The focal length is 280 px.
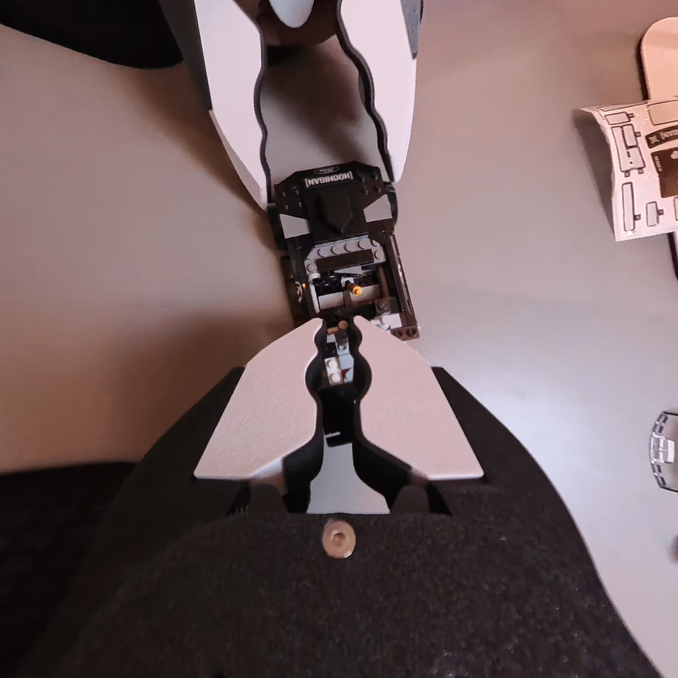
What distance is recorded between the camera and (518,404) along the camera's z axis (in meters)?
0.184

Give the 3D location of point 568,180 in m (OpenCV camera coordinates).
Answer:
(0.165, -0.114, 0.204)

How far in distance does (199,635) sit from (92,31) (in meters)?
0.329

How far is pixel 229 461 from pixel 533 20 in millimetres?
358

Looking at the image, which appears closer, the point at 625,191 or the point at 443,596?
the point at 443,596

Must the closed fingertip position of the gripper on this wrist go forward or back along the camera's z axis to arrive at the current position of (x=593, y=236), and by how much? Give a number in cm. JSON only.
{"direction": "forward", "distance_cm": 5.5}

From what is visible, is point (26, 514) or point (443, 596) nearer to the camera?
point (443, 596)

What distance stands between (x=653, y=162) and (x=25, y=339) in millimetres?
429

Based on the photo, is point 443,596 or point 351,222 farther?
point 351,222

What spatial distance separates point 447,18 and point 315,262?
0.226m

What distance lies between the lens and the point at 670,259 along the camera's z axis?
19.9 cm

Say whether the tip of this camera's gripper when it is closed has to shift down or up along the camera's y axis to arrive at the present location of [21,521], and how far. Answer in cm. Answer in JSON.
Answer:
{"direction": "down", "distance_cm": 10.4}

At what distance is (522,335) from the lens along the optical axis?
0.190 m

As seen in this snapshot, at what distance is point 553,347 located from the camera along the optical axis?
0.190 meters

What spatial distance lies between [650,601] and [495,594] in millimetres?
242

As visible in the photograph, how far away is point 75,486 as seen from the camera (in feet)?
0.515

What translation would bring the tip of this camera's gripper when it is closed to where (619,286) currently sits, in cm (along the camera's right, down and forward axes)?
(19.3, -2.8, 5.1)

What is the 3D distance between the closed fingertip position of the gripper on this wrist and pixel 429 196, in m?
0.125

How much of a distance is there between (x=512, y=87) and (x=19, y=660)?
456 mm

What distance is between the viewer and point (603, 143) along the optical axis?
0.682 feet

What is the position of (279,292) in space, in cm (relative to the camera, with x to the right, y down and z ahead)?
(-3.9, -3.1, 18.9)

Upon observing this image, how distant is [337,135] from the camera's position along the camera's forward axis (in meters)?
0.203

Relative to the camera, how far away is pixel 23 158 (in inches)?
7.64

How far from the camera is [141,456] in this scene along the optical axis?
0.174 m

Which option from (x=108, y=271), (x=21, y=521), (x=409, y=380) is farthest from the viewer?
(x=108, y=271)

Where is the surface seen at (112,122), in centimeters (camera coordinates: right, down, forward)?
(-15.8, -15.2, 19.9)

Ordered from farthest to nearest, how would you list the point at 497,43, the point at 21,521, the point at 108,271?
the point at 497,43 > the point at 108,271 > the point at 21,521
